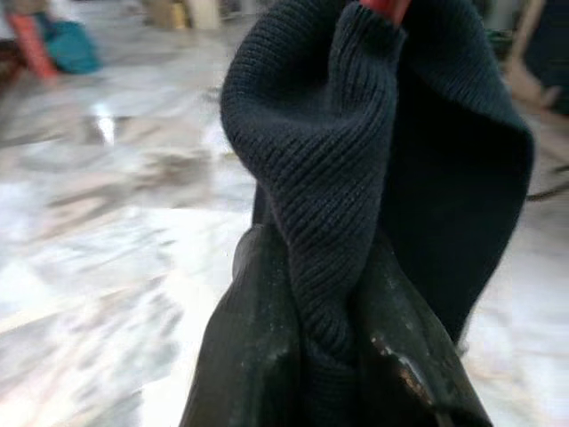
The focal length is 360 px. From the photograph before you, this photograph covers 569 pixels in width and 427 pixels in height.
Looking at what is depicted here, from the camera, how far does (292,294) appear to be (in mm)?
61

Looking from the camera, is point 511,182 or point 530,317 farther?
point 530,317

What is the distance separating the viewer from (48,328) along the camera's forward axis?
34.91 inches

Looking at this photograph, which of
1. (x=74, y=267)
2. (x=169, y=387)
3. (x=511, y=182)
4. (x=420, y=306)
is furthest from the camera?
(x=74, y=267)

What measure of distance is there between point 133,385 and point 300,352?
0.88m

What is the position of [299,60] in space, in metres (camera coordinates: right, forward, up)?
(0.002, 0.070, 0.030)

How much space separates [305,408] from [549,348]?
1.00 m

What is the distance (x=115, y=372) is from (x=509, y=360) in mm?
892

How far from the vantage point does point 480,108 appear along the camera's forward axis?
76mm

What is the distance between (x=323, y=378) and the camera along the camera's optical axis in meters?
0.06

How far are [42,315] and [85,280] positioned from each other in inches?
5.01

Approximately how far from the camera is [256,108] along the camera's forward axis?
0.07 m

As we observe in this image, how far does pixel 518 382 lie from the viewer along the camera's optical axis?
30.66 inches

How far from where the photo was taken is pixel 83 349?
2.785 feet

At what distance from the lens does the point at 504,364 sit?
80.3cm

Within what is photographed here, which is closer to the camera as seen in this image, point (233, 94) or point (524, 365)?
point (233, 94)

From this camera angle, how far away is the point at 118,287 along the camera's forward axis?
3.191ft

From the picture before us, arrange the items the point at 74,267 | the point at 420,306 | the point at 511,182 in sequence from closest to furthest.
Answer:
the point at 420,306 → the point at 511,182 → the point at 74,267

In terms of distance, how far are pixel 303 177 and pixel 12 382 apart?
1.04 metres

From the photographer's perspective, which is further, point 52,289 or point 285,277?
point 52,289

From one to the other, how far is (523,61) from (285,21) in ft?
2.93

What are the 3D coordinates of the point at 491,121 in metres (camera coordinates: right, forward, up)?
(0.044, 0.077, 0.020)

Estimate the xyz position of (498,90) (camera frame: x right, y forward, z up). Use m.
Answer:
(0.044, 0.075, 0.026)
